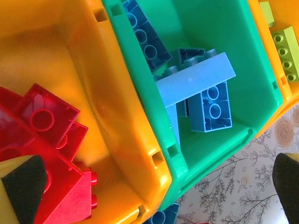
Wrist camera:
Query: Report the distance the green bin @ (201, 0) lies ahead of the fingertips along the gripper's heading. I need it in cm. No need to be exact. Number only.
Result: 16
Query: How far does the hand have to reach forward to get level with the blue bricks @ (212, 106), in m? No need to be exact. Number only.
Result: 0.11
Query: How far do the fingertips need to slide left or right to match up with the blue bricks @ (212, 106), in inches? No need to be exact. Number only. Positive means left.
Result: -2
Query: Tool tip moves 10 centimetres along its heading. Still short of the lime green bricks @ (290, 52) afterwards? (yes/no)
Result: yes
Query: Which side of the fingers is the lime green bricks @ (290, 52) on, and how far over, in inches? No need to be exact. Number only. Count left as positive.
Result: -6
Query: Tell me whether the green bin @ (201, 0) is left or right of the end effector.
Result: right
